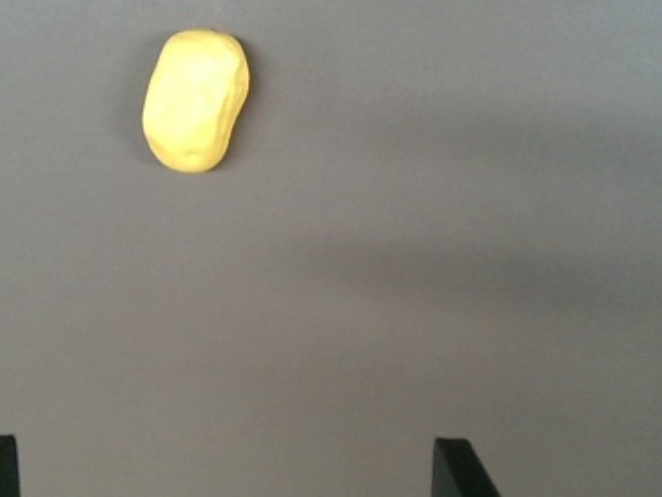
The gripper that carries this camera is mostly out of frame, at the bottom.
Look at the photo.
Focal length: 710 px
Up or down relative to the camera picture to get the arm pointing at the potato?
up
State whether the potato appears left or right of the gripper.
left
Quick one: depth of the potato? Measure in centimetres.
about 43.9 centimeters
